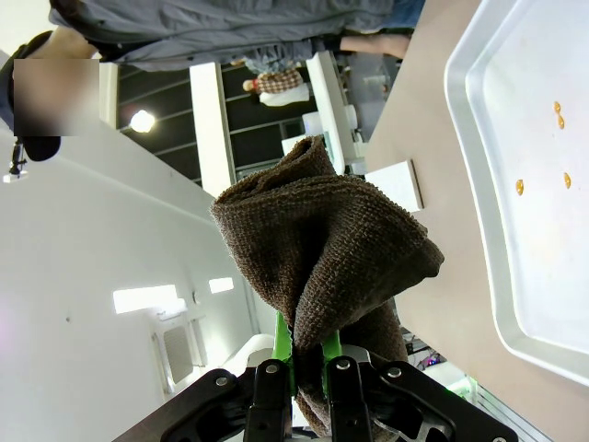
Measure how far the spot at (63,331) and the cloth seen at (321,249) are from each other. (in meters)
2.117 meters or so.
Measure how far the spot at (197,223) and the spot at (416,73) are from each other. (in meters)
4.113 meters or so.
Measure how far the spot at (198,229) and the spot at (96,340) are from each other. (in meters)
2.530 meters or so.
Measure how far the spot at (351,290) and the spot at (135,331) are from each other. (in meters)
2.712 meters or so.
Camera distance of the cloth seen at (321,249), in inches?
Around 4.7 inches.
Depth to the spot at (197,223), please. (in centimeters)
Around 434.3 centimeters.
